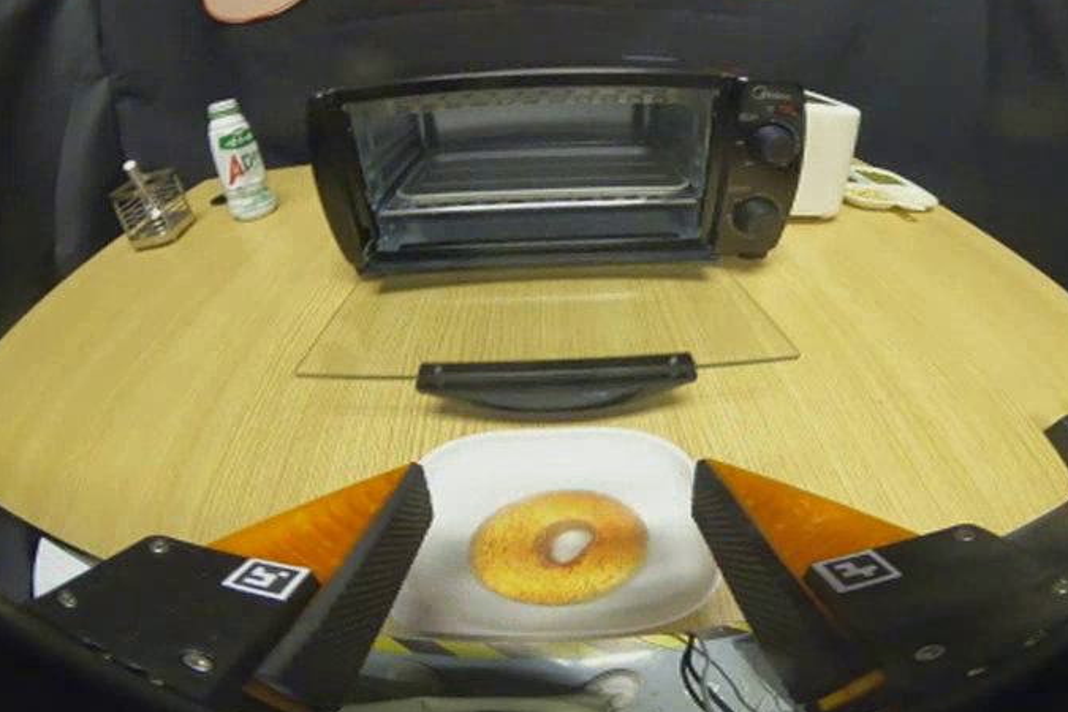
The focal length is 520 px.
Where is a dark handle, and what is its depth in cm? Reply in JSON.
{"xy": [556, 378], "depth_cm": 25.7}
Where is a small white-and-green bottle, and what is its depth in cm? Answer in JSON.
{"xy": [239, 162], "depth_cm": 53.4}
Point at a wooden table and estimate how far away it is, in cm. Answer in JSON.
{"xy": [166, 386], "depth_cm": 29.7}
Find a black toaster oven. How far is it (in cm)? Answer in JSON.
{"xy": [546, 168], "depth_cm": 46.8}
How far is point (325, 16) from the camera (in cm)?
77.0
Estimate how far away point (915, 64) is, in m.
0.774
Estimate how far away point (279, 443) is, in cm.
26.1
